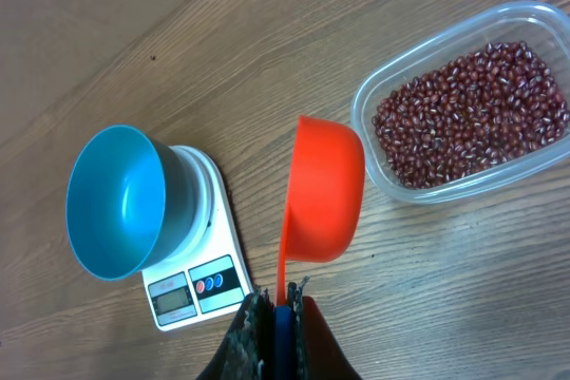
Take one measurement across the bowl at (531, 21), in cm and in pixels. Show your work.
Real size ≈ 12.1 cm
Opposite edges: (441, 31), (514, 180)
Apparent size = √((514 - 441)² + (180 - 31)²) = 166 px
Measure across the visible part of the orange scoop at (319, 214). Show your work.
Real size ≈ 2.5 cm
Opposite edges: (284, 209), (357, 220)
Apparent size = √((357 - 284)² + (220 - 209)²) = 74 px
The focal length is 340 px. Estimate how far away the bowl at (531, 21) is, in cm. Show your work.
Depth = focal length × real size / apparent size = 340 × 12.1 / 166 = 24.8 cm
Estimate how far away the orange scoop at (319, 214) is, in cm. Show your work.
Depth = focal length × real size / apparent size = 340 × 2.5 / 74 = 11.5 cm
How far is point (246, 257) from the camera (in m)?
0.402
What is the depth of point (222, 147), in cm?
43.5
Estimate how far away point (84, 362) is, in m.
0.516
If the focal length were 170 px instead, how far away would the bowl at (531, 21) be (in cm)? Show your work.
Depth = focal length × real size / apparent size = 170 × 12.1 / 166 = 12.4 cm
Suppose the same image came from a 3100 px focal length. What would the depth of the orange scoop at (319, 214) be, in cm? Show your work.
Depth = focal length × real size / apparent size = 3100 × 2.5 / 74 = 104.7 cm
